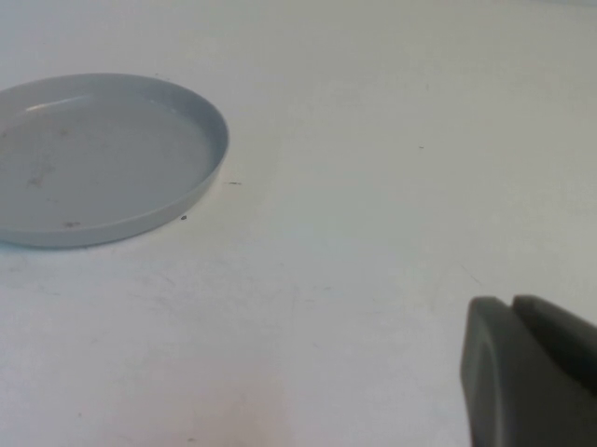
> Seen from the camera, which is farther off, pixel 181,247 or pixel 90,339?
pixel 181,247
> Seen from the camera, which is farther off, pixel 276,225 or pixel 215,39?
pixel 215,39
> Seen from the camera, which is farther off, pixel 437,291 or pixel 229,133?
pixel 229,133
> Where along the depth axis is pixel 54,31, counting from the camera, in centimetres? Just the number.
54.1
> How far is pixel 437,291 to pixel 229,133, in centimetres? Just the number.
17.5
